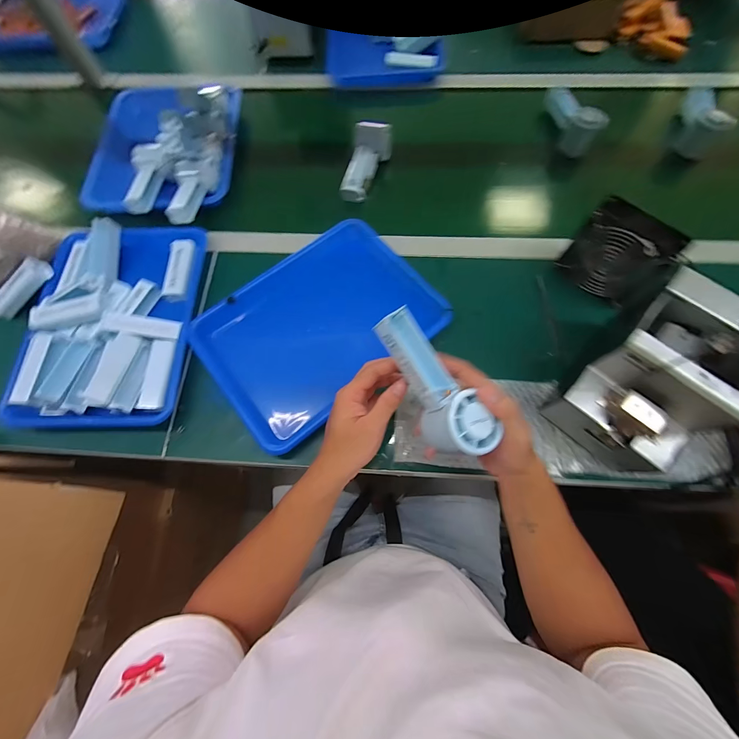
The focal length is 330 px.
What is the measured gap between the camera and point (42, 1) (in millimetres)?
627

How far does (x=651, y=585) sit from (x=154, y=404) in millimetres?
1018

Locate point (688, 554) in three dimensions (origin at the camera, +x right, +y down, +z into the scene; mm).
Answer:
(589, 341, 606)

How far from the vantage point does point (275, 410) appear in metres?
0.470

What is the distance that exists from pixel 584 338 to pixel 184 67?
4.580 feet

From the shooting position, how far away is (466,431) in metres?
0.282

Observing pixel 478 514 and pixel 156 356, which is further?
pixel 478 514

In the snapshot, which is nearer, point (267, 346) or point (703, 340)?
point (703, 340)

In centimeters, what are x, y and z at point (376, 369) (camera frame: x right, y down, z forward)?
(0.8, 0.0, 34.3)

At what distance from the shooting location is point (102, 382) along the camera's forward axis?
0.443 metres

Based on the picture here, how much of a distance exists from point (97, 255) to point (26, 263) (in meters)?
0.099

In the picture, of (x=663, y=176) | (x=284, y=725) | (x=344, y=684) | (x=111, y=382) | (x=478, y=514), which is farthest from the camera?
(x=663, y=176)

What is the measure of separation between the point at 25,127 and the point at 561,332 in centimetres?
208.8

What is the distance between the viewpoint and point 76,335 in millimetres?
483

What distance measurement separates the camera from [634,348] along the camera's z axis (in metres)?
0.332

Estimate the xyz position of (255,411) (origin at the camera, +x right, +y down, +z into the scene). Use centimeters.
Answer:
(-15.9, 5.8, 45.9)

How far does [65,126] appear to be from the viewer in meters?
1.426

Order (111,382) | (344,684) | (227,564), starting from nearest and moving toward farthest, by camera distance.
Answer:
(344,684) < (227,564) < (111,382)

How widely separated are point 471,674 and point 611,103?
1.199 metres

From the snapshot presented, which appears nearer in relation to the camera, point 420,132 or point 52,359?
point 52,359

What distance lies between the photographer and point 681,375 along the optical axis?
0.319 meters

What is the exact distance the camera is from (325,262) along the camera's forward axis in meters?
0.532

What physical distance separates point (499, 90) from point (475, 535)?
854 millimetres
